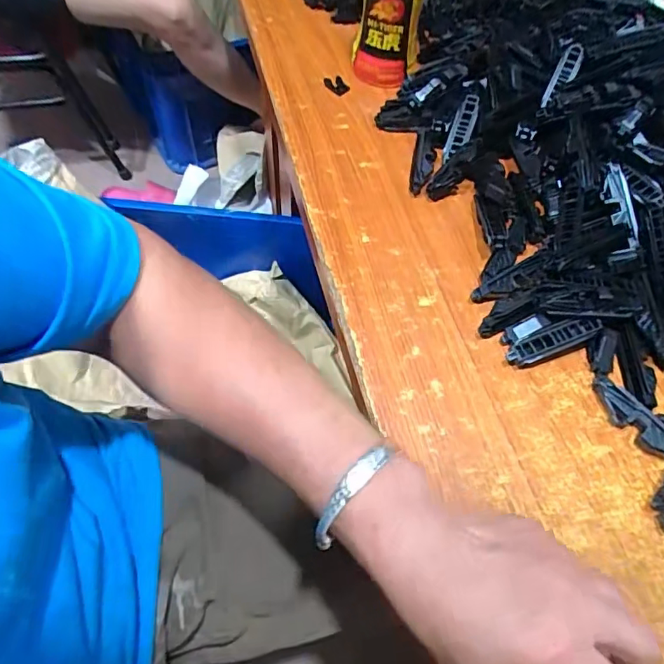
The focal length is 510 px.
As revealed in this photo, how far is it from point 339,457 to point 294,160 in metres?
0.308

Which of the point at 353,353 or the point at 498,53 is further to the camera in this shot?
the point at 498,53

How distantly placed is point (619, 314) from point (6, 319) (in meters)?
0.391

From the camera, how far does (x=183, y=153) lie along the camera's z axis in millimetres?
1305

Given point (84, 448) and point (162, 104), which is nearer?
point (84, 448)

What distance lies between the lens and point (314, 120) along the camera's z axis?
1.703 feet

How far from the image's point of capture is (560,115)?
1.464 feet

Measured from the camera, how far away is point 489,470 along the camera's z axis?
34.6 cm

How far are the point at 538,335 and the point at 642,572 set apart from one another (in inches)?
6.44

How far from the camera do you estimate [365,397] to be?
0.370 m

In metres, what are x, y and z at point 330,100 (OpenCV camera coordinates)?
(-0.001, -0.246, 0.521)

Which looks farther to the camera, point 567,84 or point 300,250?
point 300,250

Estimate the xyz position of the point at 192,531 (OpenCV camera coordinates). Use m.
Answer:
(-0.102, 0.146, 0.400)

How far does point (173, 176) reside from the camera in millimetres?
1290

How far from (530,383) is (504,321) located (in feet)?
0.166

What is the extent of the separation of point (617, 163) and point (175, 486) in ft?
1.466

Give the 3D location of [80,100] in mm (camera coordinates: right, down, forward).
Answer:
(-515, -481, 1047)

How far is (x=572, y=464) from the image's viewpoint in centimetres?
35.1

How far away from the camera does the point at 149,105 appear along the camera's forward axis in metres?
1.180

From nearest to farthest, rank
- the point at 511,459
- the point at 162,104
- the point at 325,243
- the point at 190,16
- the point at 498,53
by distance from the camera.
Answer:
the point at 511,459 < the point at 325,243 < the point at 498,53 < the point at 190,16 < the point at 162,104

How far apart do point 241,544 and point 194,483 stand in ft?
0.191

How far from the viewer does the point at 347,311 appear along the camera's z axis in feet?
1.311

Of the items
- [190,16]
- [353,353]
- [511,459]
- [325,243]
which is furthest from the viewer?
[190,16]
